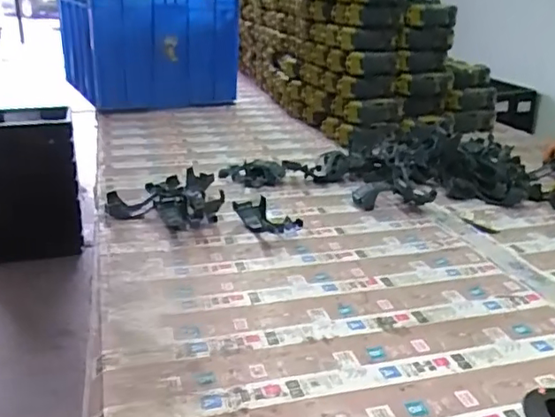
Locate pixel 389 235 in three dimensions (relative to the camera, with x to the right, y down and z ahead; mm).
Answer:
(190, 46, 963)

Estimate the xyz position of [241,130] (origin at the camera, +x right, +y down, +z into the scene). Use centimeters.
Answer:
(-10.5, -22.8, 166.9)

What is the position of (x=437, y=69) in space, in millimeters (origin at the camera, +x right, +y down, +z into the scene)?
(447, -389, 1581)

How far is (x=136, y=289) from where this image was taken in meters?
0.778

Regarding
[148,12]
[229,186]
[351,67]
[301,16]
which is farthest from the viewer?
[148,12]

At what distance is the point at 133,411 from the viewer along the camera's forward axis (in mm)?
550

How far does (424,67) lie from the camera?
157.3 cm

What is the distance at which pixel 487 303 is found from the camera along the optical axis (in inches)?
29.42

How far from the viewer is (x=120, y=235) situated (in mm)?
945

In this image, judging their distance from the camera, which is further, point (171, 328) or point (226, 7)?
point (226, 7)

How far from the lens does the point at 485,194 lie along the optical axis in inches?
43.96

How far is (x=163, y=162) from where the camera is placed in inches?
52.84

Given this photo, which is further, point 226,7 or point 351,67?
point 226,7

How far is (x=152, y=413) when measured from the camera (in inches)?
21.55

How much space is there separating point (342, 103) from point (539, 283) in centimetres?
85.0

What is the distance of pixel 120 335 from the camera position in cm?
67.2

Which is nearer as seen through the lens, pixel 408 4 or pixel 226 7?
pixel 408 4

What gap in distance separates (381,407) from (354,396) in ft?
0.097

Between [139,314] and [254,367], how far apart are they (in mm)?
181

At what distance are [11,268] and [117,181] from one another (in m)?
1.480

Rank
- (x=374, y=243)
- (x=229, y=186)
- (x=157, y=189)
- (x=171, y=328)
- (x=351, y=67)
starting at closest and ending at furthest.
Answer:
(x=171, y=328) → (x=374, y=243) → (x=157, y=189) → (x=229, y=186) → (x=351, y=67)

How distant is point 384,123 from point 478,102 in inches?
14.75

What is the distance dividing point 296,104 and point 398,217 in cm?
85.0
